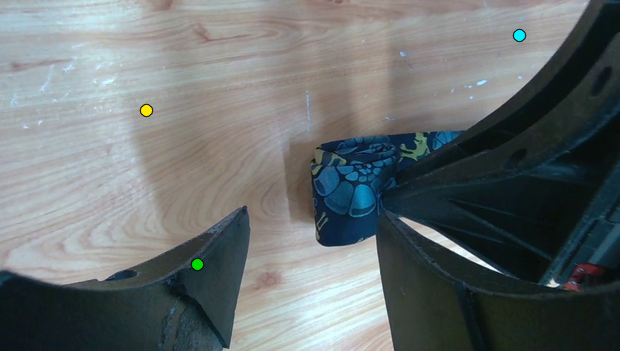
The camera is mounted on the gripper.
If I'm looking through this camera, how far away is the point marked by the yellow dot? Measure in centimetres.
approximately 15.1 cm
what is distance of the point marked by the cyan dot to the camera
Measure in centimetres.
approximately 22.6 cm
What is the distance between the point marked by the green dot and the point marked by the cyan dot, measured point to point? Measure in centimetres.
approximately 26.1 cm
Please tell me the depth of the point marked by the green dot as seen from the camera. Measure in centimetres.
approximately 8.3 cm
